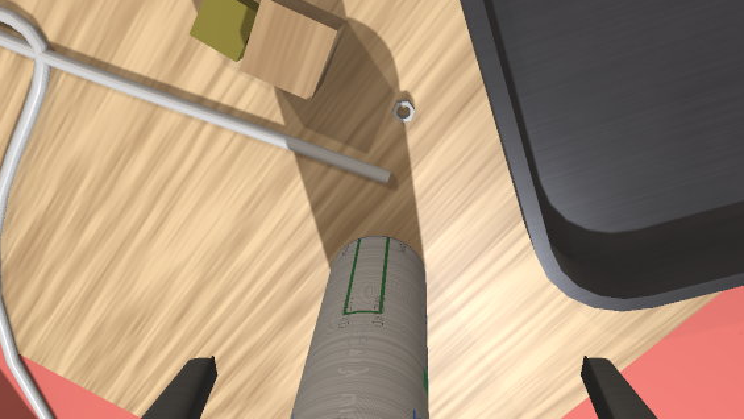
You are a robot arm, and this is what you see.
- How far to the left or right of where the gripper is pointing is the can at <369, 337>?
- 0.012 m left
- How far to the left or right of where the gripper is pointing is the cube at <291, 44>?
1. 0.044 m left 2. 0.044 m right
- 1. 0.044 m left
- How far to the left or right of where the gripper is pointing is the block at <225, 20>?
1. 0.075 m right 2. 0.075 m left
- 2. 0.075 m left
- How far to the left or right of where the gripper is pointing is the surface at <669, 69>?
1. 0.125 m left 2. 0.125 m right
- 2. 0.125 m right
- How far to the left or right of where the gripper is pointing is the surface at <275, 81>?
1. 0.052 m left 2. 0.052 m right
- 1. 0.052 m left
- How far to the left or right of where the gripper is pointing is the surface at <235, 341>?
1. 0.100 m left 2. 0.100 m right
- 1. 0.100 m left
